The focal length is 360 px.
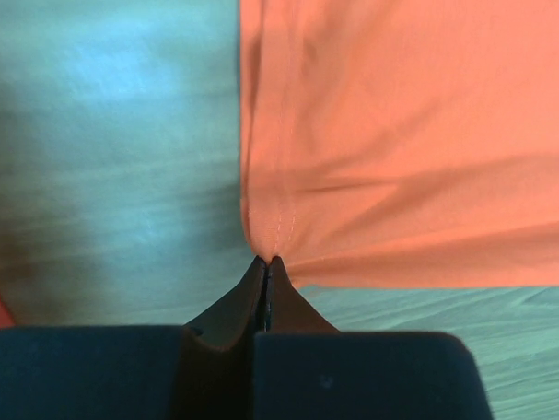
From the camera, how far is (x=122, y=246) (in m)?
0.173

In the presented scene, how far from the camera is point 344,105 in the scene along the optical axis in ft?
0.539

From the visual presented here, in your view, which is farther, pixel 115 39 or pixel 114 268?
pixel 114 268

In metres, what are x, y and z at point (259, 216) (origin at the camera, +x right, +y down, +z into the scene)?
(-0.010, 0.003, 0.172)

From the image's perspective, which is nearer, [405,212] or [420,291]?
[405,212]

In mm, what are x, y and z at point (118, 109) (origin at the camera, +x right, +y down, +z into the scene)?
(-68, -43, 153)

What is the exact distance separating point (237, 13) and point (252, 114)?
1.59 inches

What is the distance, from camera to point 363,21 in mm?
154

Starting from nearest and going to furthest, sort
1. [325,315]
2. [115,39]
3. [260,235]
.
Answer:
[115,39], [260,235], [325,315]

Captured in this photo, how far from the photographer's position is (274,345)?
0.032 metres

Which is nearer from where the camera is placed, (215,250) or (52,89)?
(52,89)

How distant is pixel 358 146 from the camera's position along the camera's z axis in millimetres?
170

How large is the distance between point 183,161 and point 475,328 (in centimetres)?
20.0

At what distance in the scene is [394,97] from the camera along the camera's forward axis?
16.6cm

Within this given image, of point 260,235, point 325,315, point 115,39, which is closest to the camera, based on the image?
point 115,39

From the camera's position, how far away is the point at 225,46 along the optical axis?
0.494ft

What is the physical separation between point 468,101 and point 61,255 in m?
0.207

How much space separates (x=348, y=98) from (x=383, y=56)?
2.3 cm

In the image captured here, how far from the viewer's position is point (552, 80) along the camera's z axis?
0.171 m

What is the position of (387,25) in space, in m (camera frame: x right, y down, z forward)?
(0.047, -0.080, 0.156)

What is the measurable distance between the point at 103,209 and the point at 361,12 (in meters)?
0.143

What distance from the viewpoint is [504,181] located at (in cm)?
18.5

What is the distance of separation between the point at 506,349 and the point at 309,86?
0.212 metres
